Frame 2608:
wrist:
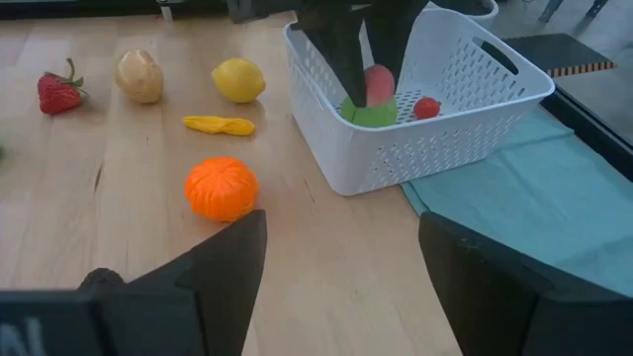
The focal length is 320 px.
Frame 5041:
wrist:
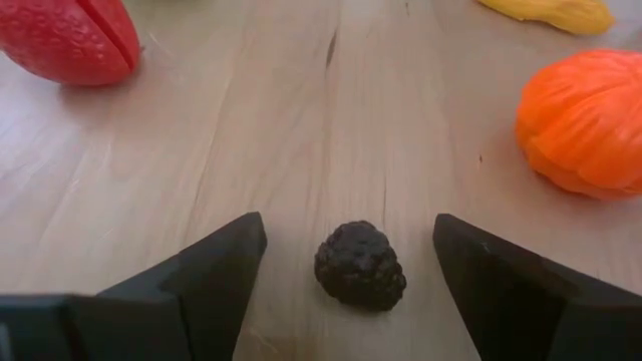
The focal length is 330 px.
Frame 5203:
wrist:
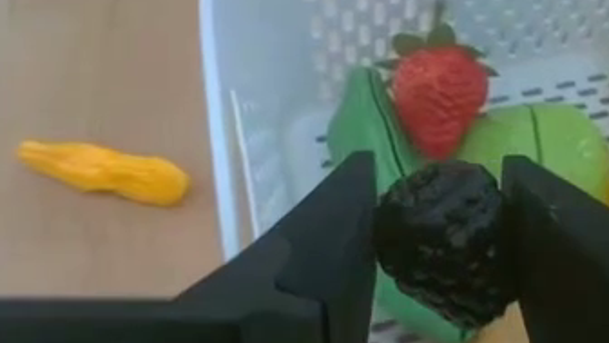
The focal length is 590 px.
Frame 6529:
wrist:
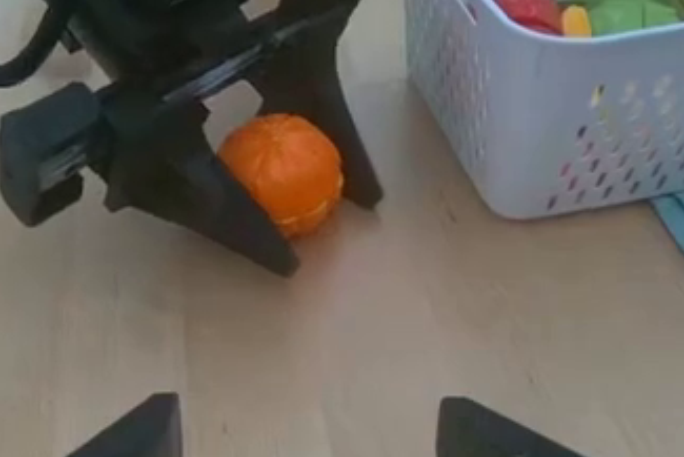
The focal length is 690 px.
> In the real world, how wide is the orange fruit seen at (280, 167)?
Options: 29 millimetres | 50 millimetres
50 millimetres
